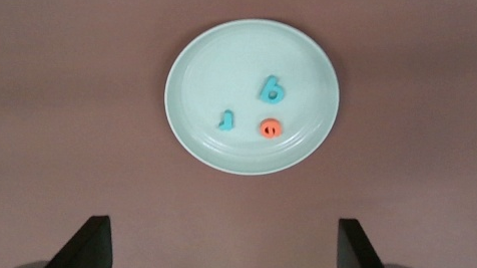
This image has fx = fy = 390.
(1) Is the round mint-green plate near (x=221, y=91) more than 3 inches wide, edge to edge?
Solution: Yes.
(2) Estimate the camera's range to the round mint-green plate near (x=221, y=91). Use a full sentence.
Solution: The round mint-green plate near (x=221, y=91) sits 45.6 centimetres from the camera.
